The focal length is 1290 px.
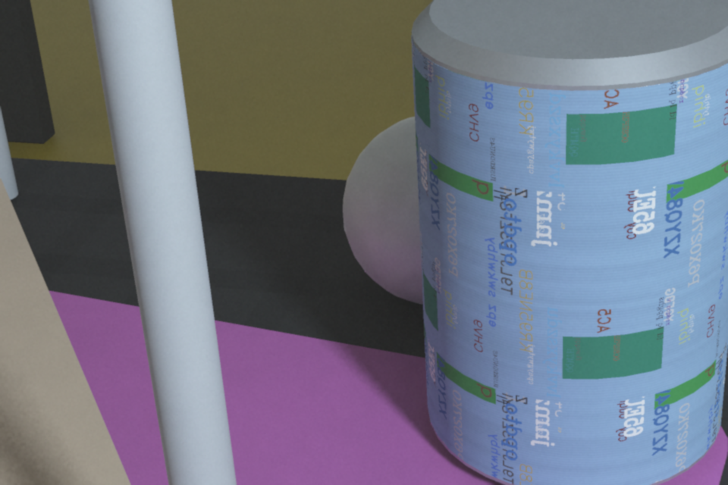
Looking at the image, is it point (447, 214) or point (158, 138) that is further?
point (447, 214)

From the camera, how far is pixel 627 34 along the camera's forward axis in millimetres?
264

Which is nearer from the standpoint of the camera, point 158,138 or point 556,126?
point 158,138

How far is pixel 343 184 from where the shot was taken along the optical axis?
0.467 m

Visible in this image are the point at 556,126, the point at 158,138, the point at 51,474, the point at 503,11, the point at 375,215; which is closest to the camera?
the point at 158,138

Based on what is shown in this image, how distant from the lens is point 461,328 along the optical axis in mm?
294

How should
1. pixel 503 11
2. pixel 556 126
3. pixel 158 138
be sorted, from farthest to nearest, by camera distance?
pixel 503 11 → pixel 556 126 → pixel 158 138

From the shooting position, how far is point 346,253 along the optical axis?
42.2 cm

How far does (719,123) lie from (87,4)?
2.684 meters

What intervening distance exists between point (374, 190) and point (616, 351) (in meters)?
0.104

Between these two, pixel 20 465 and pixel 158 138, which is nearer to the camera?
pixel 158 138

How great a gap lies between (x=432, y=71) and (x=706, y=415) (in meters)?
0.106

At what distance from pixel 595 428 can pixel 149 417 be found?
122mm

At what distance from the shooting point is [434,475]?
1.039 ft

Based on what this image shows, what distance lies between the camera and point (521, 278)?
0.277 meters

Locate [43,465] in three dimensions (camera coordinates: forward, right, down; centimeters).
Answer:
(31.4, -7.8, 5.4)

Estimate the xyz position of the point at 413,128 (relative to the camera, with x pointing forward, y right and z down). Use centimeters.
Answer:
(36.7, 1.4, -3.2)

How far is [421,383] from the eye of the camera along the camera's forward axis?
1.154 ft

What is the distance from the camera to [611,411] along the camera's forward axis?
11.35 inches

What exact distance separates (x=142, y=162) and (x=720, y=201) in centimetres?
14.7

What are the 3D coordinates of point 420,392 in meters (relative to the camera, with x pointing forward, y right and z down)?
(0.348, 0.015, 0.040)

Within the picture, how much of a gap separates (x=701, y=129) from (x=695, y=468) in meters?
0.093

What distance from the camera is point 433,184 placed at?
286 millimetres
